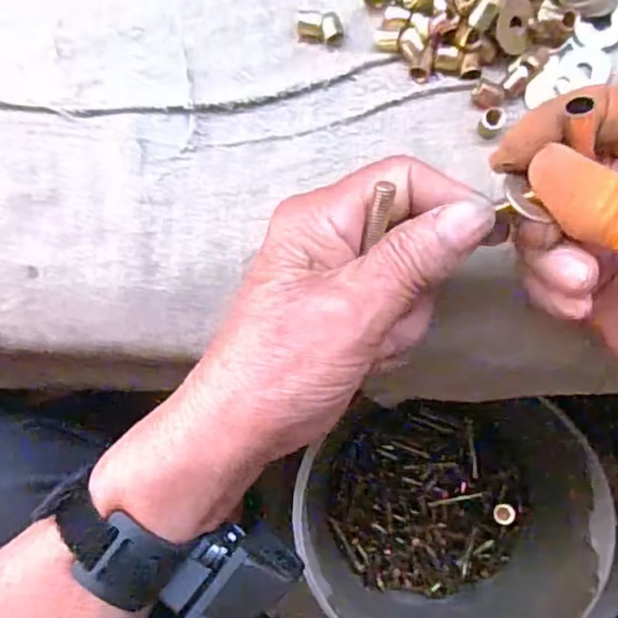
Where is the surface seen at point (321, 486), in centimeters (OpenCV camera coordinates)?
(1.3, 19.9, 67.7)

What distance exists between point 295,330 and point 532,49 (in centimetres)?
17.8

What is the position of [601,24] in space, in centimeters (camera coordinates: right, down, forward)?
(12.7, -12.2, 29.7)

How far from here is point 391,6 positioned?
0.298 m

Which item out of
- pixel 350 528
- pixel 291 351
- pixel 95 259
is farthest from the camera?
pixel 350 528

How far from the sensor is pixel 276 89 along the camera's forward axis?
30.3cm

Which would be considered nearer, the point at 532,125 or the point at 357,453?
the point at 532,125

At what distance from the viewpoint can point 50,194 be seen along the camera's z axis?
0.970 feet

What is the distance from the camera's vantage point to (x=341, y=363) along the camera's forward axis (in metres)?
0.211

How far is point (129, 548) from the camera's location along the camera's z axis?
0.744 feet

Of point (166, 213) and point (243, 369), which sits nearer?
point (243, 369)

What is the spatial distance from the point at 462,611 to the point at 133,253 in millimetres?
592

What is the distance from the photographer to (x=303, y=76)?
0.304 meters

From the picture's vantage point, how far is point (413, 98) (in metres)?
0.295

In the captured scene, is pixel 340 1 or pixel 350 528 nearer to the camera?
pixel 340 1

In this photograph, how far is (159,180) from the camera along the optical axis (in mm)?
300

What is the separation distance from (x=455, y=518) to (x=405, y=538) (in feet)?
0.198

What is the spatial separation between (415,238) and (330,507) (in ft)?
1.717

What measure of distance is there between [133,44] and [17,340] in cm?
15.0

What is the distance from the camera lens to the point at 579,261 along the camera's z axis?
218 mm

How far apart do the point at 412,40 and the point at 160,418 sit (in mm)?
197

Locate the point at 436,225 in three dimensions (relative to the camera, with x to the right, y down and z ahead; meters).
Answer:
(0.043, -0.027, 0.220)

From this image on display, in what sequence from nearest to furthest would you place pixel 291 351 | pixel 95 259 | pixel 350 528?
1. pixel 291 351
2. pixel 95 259
3. pixel 350 528
